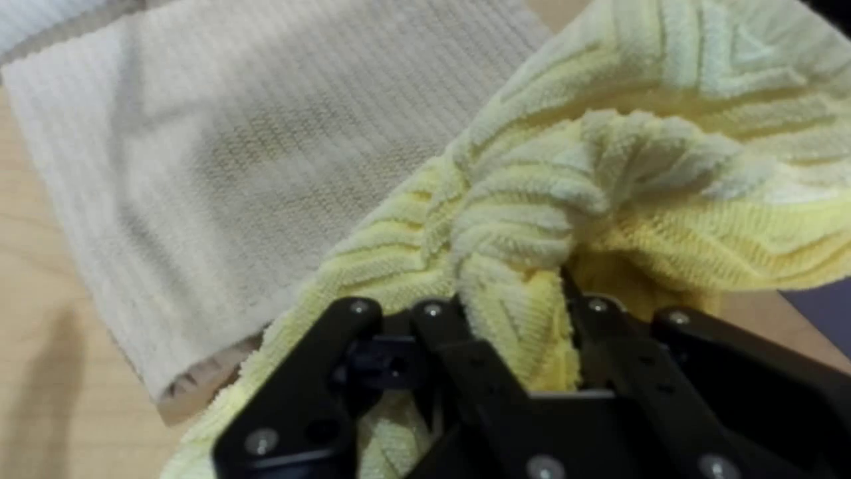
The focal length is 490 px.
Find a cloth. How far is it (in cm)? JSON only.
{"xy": [231, 120], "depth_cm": 20.6}
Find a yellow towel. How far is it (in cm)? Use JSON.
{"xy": [648, 165], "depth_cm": 13.3}
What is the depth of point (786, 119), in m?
0.132
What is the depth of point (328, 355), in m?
0.104
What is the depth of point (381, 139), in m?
0.204
